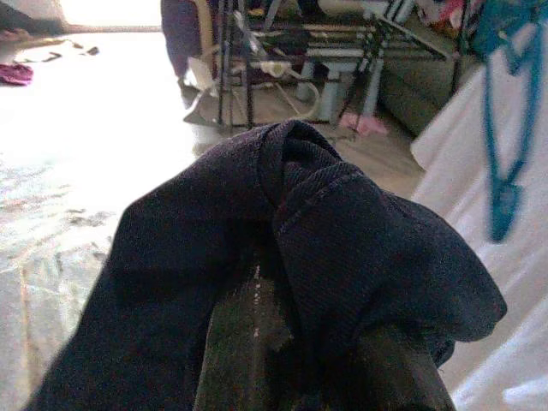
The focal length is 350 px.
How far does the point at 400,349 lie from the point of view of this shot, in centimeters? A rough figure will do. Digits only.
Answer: 5
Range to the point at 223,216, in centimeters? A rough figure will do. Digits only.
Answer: 8
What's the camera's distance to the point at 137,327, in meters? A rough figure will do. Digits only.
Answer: 0.09
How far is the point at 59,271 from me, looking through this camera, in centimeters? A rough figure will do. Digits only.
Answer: 93
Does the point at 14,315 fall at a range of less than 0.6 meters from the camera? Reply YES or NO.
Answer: NO
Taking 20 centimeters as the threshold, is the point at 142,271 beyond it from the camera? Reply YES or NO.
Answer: NO
